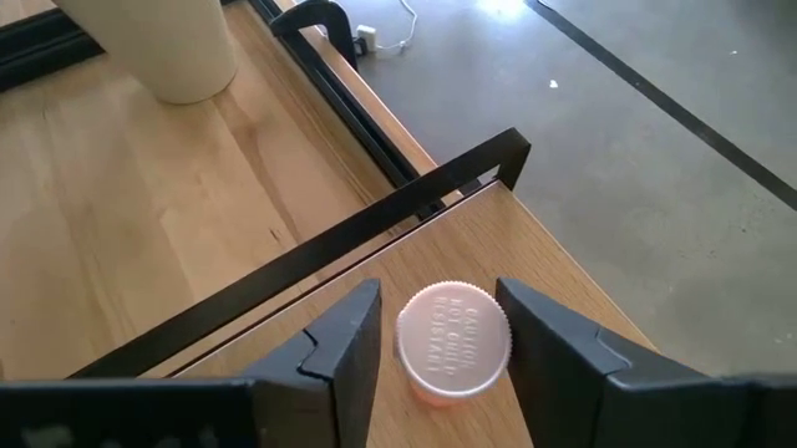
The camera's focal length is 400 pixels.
* **the orange-red bottle at column 453, row 339 est. width:** 2.6cm
* **viewer distance to the orange-red bottle at column 453, row 339:** 8.8cm
